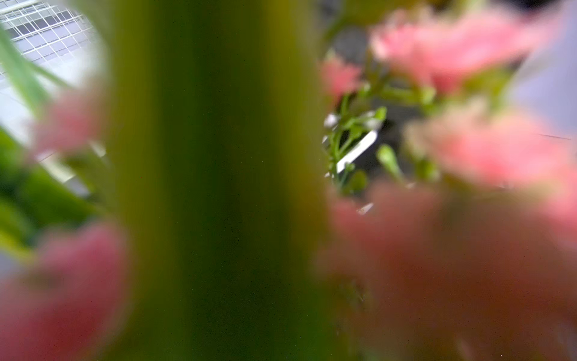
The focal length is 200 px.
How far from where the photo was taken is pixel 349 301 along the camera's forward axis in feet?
0.131

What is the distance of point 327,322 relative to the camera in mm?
40
